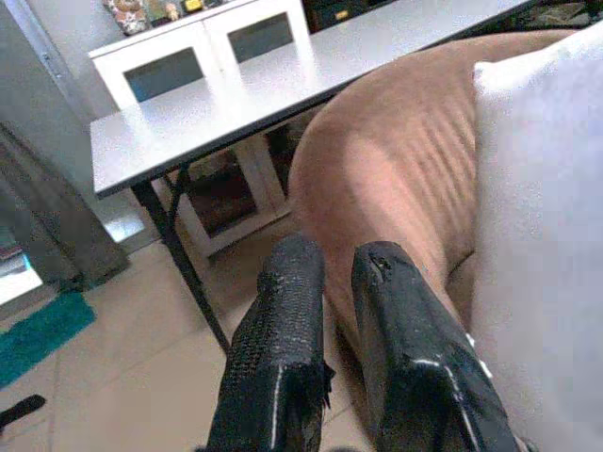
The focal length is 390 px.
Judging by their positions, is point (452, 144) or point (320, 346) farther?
point (452, 144)

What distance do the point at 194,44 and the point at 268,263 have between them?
50.35 inches

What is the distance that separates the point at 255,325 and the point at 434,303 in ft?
0.106

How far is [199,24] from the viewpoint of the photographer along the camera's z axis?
3.821 feet

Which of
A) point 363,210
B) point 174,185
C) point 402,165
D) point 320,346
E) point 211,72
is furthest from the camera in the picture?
point 211,72

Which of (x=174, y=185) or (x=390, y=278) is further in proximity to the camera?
(x=174, y=185)

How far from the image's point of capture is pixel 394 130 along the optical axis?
63.5cm

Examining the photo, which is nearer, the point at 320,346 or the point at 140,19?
the point at 320,346

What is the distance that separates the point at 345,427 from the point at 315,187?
2.056 ft

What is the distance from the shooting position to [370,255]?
0.083 metres

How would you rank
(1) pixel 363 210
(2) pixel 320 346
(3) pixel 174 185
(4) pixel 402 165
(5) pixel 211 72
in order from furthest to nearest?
(5) pixel 211 72, (3) pixel 174 185, (4) pixel 402 165, (1) pixel 363 210, (2) pixel 320 346

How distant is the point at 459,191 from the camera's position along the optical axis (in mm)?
683

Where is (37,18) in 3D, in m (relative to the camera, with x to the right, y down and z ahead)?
(-0.885, -0.687, 1.254)

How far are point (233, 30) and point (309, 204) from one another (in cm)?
94.0

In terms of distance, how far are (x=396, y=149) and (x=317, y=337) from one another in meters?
0.599

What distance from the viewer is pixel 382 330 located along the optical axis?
0.208 ft

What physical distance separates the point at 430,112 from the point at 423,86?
0.053 m

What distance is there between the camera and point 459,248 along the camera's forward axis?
2.331 feet

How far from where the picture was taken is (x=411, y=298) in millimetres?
68

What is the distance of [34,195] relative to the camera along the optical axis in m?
1.277

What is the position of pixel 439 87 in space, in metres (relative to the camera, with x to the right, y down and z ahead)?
(0.243, -0.251, 0.688)

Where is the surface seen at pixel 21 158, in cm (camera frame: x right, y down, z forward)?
(-92.6, -22.0, 123.5)

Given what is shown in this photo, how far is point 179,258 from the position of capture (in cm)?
77.6
